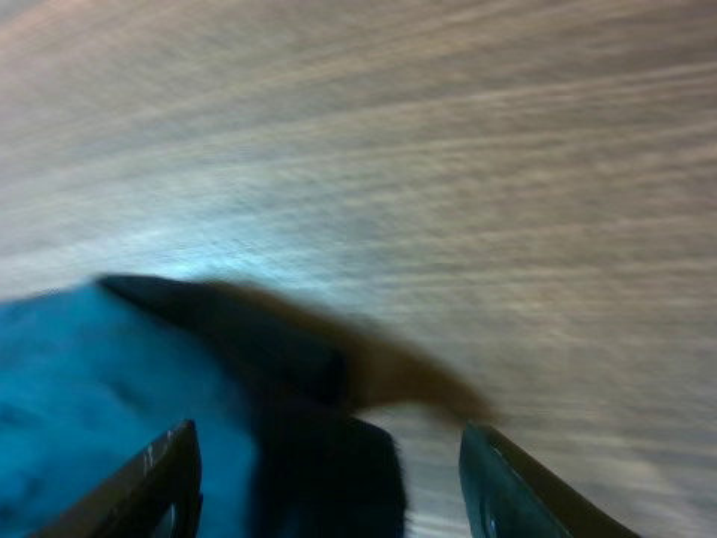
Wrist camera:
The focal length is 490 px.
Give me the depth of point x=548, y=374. Around 13.1 cm.
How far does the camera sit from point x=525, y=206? I'd say 13.7 cm.
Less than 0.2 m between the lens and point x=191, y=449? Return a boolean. true
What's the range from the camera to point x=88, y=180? Its depth is about 21.8 cm.
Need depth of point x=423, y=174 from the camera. Maybe 15.0 cm.
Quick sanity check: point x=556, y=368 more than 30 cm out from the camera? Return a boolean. false
